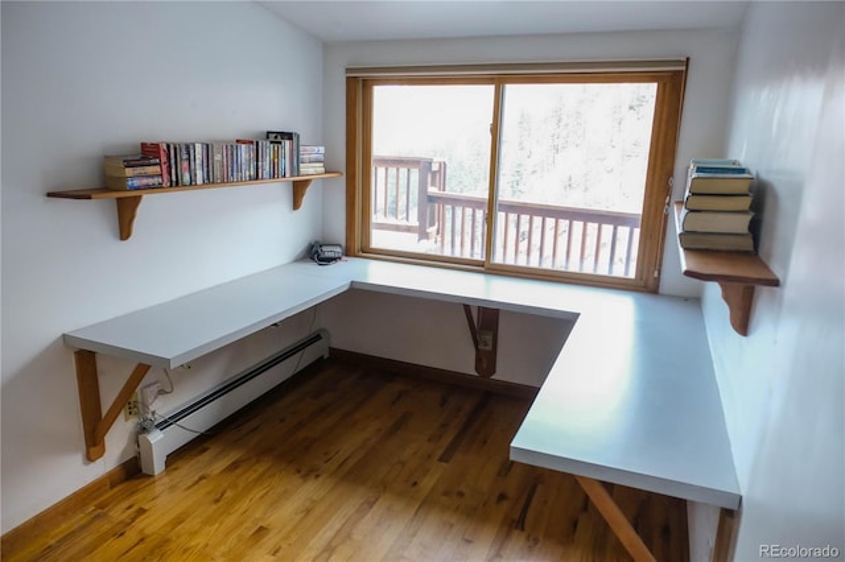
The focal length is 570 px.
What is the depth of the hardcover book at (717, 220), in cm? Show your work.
Endpoints: (680, 221), (750, 222)
Real size: about 18.3 cm
Size in pixels = sqrt((750 - 680)^2 + (222 - 221)^2) = 70 px
Distance = focal length * real size / size in pixels = 570 * 18.3 / 70 = 149.0 cm
